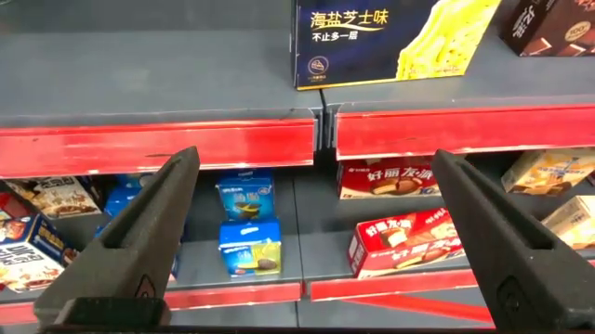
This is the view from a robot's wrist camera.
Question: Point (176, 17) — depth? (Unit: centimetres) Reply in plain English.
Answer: Relative to the camera, point (176, 17) sits at a depth of 35.2 cm.

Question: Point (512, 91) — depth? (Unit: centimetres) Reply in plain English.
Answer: Relative to the camera, point (512, 91) sits at a depth of 25.3 cm.

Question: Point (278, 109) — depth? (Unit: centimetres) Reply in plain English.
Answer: Relative to the camera, point (278, 109) sits at a depth of 23.6 cm.

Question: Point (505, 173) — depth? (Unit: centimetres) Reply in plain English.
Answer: Relative to the camera, point (505, 173) sits at a depth of 68.4 cm.

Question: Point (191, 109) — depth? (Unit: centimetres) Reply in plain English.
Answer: Relative to the camera, point (191, 109) sits at a depth of 23.7 cm.

